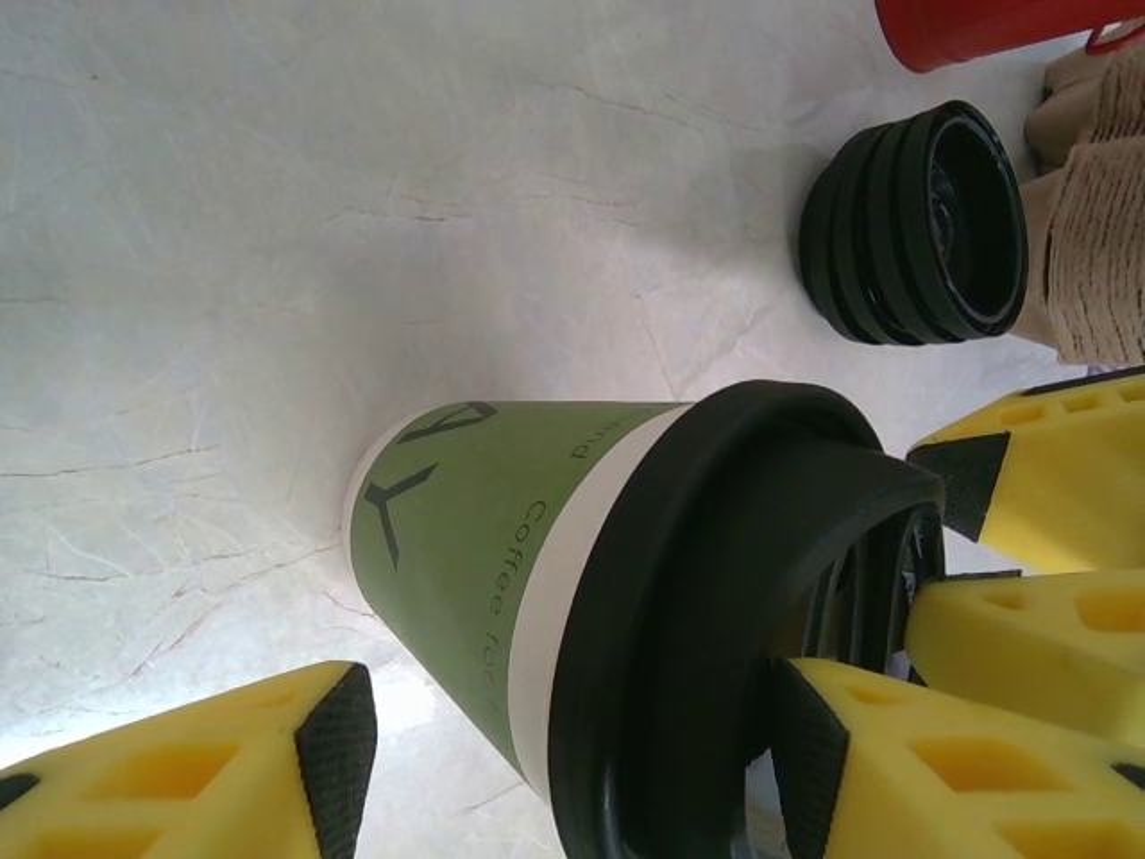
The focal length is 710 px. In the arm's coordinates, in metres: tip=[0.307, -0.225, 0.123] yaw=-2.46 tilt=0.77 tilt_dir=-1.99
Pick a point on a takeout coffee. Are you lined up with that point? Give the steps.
Takeout coffee: at (485, 539)
Where the gripper would land if it went straight down: (568, 697)
Error right in the picture ≈ 0.008 m (as if seen from straight overhead; perspective puts the point's pixel left of the landing spot)
Error up in the picture ≈ 0.014 m
Picture right, in the arm's axes = (cos(yaw), sin(yaw)) = (cos(-2.46), sin(-2.46)) = (-0.777, -0.630)
Picture up, in the arm's axes = (-sin(yaw), cos(yaw)) = (0.630, -0.777)
Move = error right × picture right + error up × picture up = 0.008 × (-0.777, -0.630) + 0.014 × (0.630, -0.777) = (0.003, -0.016) m
Target = tip + move = (0.307, -0.225) + (0.003, -0.016) = (0.310, -0.241) m
Length of the move = √(0.003² + (-0.016)²) = 0.016 m
Lined up (within 0.02 m)? 0.016 < 0.02, so yes
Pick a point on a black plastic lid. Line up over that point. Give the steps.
Black plastic lid: at (716, 593)
Where the gripper would land if it went straight down: (568, 697)
Error right in the picture ≈ 0.012 m
Error up in the picture ≈ 0.016 m
Picture right, in the arm's axes = (cos(yaw), sin(yaw)) = (cos(-2.46), sin(-2.46)) = (-0.777, -0.630)
Picture up, in the arm's axes = (-sin(yaw), cos(yaw)) = (0.630, -0.777)
Move = error right × picture right + error up × picture up = 0.012 × (-0.777, -0.630) + 0.016 × (0.630, -0.777) = (0.001, -0.020) m
Target = tip + move = (0.307, -0.225) + (0.001, -0.020) = (0.308, -0.245) m
Length of the move = √(0.001² + (-0.020)²) = 0.02002 m
Lined up before the move (within 0.02 m)? 0.02002 ≥ 0.02, so no
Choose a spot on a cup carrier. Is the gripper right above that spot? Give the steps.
Cup carrier: at (1092, 235)
Where the gripper would land if it went straight down: (568, 697)
Error right in the picture ≈ 0.362 m
Error up in the picture ≈ 0.095 m
Picture right, in the arm's axes = (cos(yaw), sin(yaw)) = (cos(-2.46), sin(-2.46)) = (-0.777, -0.630)
Picture up, in the arm's axes = (-sin(yaw), cos(yaw)) = (0.630, -0.777)
Move = error right × picture right + error up × picture up = 0.362 × (-0.777, -0.630) + 0.095 × (0.630, -0.777) = (-0.221, -0.302) m
Target = tip + move = (0.307, -0.225) + (-0.221, -0.302) = (0.086, -0.527) m
Length of the move = √((-0.221)² + (-0.302)²) = 0.374 m
Lined up (within 0.02 m)? 0.374 ≥ 0.02, so no
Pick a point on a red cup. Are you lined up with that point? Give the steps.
Red cup: at (993, 27)
Where the gripper would land if it went straight down: (568, 697)
Error right in the picture ≈ 0.284 m
Error up in the picture ≈ 0.175 m
Picture right, in the arm's axes = (cos(yaw), sin(yaw)) = (cos(-2.46), sin(-2.46)) = (-0.777, -0.630)
Picture up, in the arm's axes = (-sin(yaw), cos(yaw)) = (0.630, -0.777)
Move = error right × picture right + error up × picture up = 0.284 × (-0.777, -0.630) + 0.175 × (0.630, -0.777) = (-0.110, -0.315) m
Target = tip + move = (0.307, -0.225) + (-0.110, -0.315) = (0.197, -0.540) m
Length of the move = √((-0.110)² + (-0.315)²) = 0.334 m
Lined up (within 0.02 m)? 0.334 ≥ 0.02, so no
